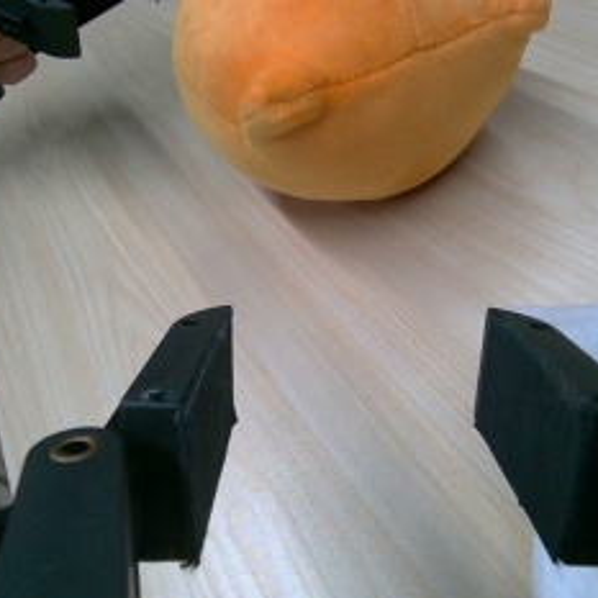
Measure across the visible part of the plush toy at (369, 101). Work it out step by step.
True span: about 11.6 cm
Endpoints: (186, 101), (499, 101)
Span in the image = 499 - 186 = 313 px
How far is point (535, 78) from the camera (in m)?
0.259
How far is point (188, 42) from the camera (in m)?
0.197
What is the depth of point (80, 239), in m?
0.296
